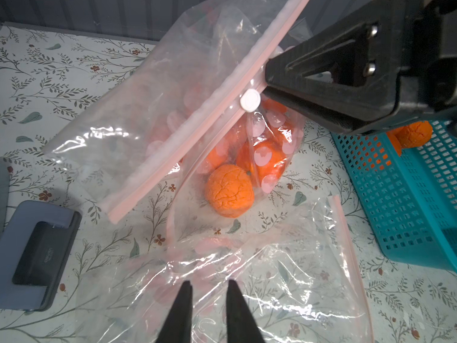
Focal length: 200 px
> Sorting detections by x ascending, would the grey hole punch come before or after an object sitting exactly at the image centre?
before
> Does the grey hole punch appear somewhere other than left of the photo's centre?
no
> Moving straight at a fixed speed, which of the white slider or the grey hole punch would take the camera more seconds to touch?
the grey hole punch
